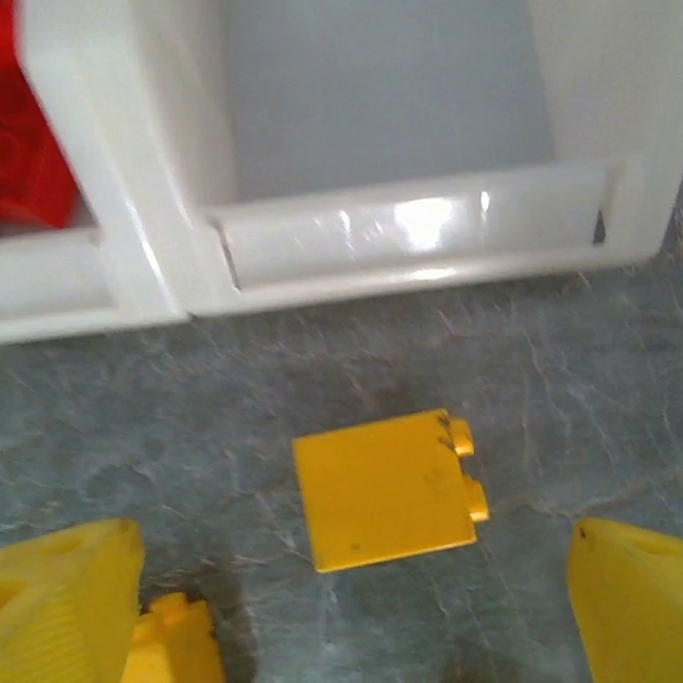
**What's the grasp width for the yellow lego? Report lengths in millimetres.**
40

**depth of the yellow lego
Report lengths in millimetres.**
131

**In this picture, how far from the camera is the table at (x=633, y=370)? Report lengths in millimetres.**
162

**How far off is the containers from whoever took this picture? Report lengths in millimetres.**
126

